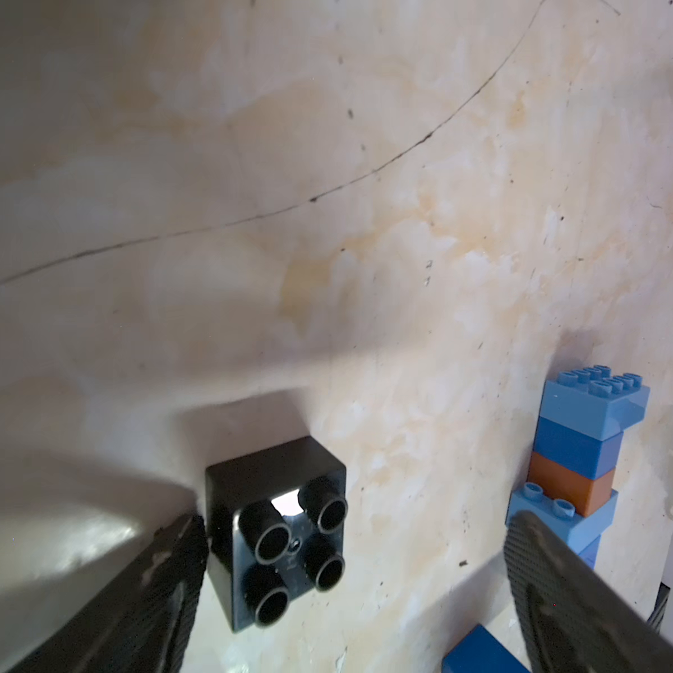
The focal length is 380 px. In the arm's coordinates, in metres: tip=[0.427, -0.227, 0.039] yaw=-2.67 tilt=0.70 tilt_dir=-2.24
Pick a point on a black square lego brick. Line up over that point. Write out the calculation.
Black square lego brick: pixel (273, 536)
Where the gripper would land: (342, 528)
Gap right in the picture ≈ -0.019 m
Gap up in the picture ≈ 0.005 m (as if seen from straight overhead; perspective puts the point's pixel below the landing spot)
Picture right, in the arm's axes = (cos(yaw), sin(yaw)) = (cos(-2.67), sin(-2.67)) = (-0.891, -0.454)
Picture up, in the arm's axes = (-sin(yaw), cos(yaw)) = (0.454, -0.891)
Move = gap right × picture right + gap up × picture up = -0.019 × (-0.891, -0.454) + 0.005 × (0.454, -0.891) = (0.019, 0.004) m
Target = tip + move = (0.427, -0.227) + (0.019, 0.004) = (0.446, -0.223) m
Length of the move = √(0.019² + 0.004²) = 0.019 m
Lined up before the move (within 0.02 m)? 0.019 < 0.02, so yes
